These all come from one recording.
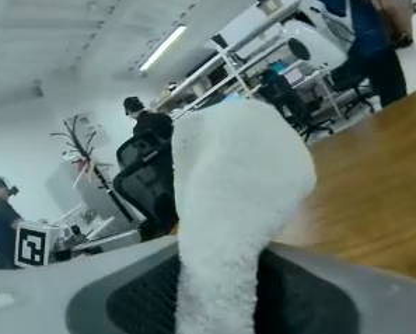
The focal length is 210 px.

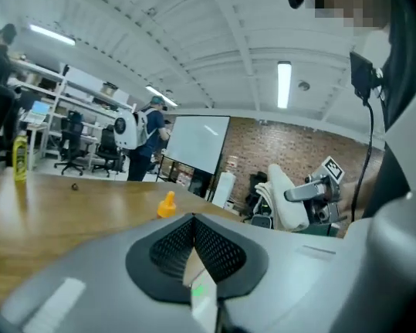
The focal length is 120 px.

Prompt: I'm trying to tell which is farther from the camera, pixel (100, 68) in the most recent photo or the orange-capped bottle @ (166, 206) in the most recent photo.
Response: Pixel (100, 68) in the most recent photo

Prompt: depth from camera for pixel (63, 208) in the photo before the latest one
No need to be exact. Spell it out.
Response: Two hundred thirty-six centimetres

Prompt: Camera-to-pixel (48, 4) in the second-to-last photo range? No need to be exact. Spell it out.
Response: One hundred fifty-two centimetres

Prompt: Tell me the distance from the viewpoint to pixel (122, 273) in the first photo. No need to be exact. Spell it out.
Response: Seven centimetres

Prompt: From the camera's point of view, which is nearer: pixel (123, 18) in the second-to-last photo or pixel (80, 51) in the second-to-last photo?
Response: Pixel (123, 18) in the second-to-last photo

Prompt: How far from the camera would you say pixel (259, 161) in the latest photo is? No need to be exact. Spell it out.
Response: Three hundred three centimetres

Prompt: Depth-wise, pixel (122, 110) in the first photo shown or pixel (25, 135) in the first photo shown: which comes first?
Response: Pixel (25, 135) in the first photo shown

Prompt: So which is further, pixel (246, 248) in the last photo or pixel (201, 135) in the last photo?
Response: Pixel (201, 135) in the last photo

